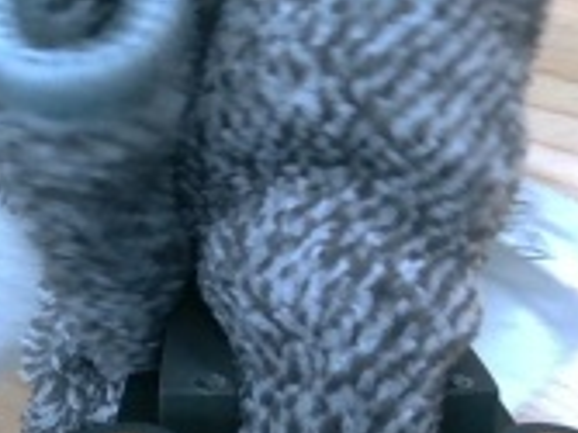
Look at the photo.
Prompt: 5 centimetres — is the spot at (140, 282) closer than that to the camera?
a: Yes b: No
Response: b

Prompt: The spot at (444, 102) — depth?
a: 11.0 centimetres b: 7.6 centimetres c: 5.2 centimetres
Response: b

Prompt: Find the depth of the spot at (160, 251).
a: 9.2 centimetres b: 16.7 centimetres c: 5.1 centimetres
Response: a

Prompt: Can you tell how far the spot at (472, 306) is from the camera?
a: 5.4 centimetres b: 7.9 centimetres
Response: b

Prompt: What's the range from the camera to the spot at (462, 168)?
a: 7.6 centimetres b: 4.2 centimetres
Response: a

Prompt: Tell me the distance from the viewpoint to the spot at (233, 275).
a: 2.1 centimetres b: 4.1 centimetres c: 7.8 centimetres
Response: c

